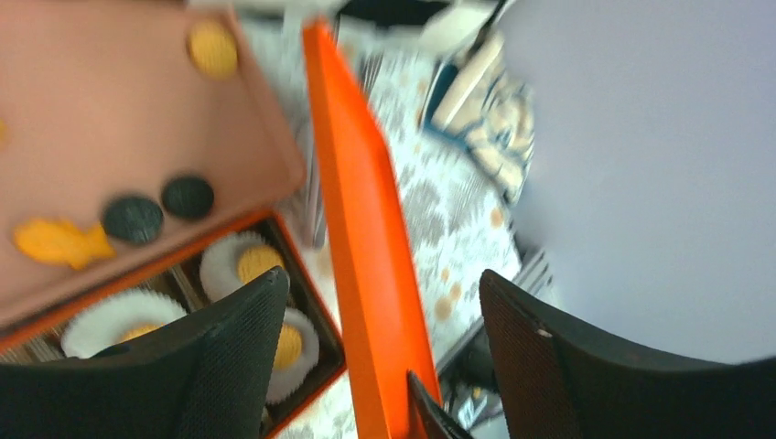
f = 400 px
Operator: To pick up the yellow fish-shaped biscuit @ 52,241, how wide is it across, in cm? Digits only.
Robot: 3.3
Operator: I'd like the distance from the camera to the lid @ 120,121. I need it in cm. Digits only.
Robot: 35.0
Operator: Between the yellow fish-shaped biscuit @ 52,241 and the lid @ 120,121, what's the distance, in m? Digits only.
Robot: 0.118
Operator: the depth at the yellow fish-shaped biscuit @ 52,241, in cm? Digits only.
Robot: 30.1
